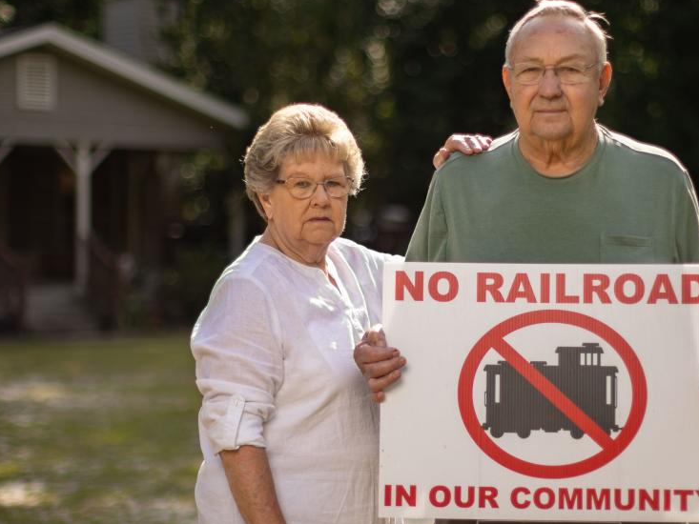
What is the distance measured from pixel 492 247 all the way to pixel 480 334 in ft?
0.88

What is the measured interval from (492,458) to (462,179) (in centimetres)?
71

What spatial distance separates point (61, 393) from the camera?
1496 cm

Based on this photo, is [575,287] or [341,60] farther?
[341,60]

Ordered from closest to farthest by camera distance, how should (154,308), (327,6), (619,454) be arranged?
(619,454) < (154,308) < (327,6)

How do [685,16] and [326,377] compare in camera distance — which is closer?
[326,377]

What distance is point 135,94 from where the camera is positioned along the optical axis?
26.1 metres

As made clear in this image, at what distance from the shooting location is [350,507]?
3.26 meters

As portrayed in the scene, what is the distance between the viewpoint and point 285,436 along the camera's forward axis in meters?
3.21

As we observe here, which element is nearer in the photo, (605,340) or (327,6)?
(605,340)

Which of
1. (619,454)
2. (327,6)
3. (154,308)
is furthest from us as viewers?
(327,6)

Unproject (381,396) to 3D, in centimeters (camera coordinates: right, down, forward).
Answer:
(8, 31, 319)

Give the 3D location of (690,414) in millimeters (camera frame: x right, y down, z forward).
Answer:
(792, 355, 3146)

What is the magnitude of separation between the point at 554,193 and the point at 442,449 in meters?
0.68

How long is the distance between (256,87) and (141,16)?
3.38 meters

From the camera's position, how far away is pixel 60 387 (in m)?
15.5

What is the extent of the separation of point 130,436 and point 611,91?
1670 centimetres

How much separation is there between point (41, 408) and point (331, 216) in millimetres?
11066

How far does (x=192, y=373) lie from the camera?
16.3m

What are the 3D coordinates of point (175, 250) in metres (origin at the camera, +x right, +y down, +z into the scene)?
(-3.66, -0.25, 29.20)

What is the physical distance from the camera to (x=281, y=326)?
321cm

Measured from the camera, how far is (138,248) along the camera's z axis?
27979 millimetres

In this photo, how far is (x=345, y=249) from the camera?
3.56m
